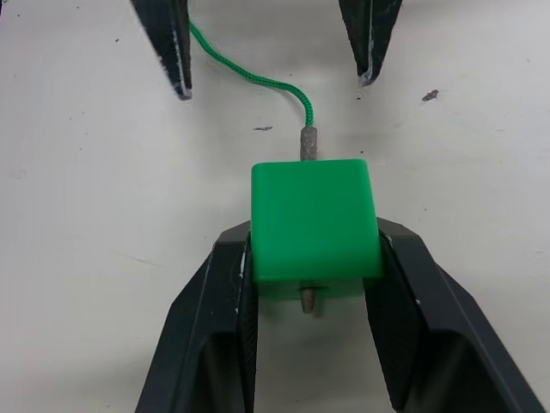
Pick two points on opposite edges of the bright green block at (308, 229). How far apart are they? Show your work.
True size ≈ 2.8 cm
Edges: (251, 232), (377, 226)
Size in pixels = √((377 − 251)² + (232 − 226)²) = 126 px
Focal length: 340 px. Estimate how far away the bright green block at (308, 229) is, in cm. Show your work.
Depth = focal length × true size ÷ size in pixels = 340 × 2.8 ÷ 126 = 7.6 cm
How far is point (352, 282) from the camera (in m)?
0.074
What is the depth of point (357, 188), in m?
0.078
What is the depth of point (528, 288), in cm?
9.3
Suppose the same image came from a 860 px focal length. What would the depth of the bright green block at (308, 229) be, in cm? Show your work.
Depth = focal length × true size ÷ size in pixels = 860 × 2.8 ÷ 126 = 19.1 cm
